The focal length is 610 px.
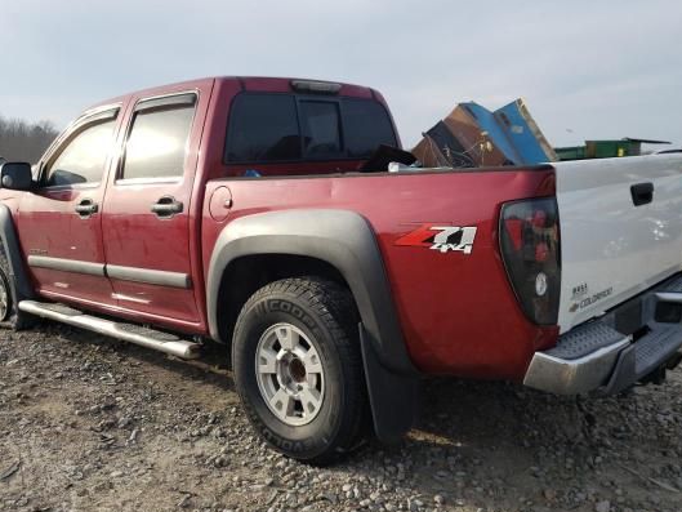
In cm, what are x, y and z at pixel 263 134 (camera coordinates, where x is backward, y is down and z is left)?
(-368, -74, 47)

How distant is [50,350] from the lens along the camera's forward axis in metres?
4.74

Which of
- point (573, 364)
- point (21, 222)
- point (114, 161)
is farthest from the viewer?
point (21, 222)

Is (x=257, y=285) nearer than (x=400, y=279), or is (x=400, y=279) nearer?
(x=400, y=279)

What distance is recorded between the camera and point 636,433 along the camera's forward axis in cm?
327

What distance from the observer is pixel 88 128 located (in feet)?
14.4

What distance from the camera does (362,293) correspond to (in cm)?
265

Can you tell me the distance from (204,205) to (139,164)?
2.60 feet

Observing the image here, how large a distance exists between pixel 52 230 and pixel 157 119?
1383mm

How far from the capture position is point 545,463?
2.99m

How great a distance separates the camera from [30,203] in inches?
185

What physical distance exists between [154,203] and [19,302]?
2.18 m

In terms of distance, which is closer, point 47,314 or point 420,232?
point 420,232

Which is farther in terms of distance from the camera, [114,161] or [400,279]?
[114,161]

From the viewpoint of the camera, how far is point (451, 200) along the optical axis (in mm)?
2366

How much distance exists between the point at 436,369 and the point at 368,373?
30 cm

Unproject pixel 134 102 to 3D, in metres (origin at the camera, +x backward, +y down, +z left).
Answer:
(-3.99, -1.02, 1.37)

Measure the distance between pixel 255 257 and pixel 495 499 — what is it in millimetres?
1620

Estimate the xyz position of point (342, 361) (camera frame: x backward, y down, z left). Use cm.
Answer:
(-273, 47, -1)

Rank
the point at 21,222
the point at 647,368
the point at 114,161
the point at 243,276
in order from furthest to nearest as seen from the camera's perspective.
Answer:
the point at 21,222 → the point at 114,161 → the point at 243,276 → the point at 647,368

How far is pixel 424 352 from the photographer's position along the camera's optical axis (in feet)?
8.49

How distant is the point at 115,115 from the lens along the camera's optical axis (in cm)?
413

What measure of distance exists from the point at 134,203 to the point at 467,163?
81.2 inches
